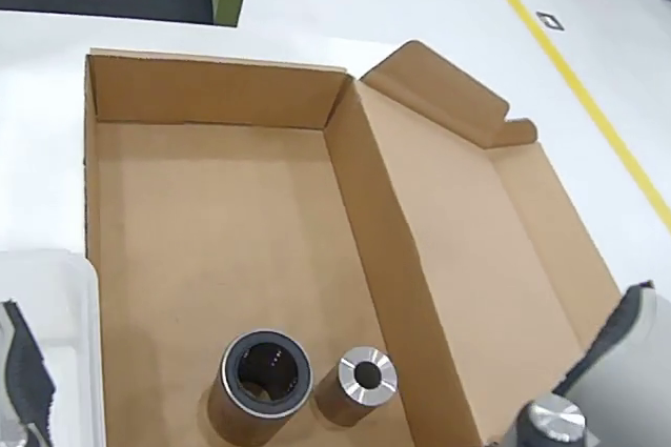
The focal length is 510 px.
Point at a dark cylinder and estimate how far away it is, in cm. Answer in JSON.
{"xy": [264, 381], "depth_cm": 30.6}
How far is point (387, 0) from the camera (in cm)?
181.4
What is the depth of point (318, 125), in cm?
47.2
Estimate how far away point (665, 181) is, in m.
1.786
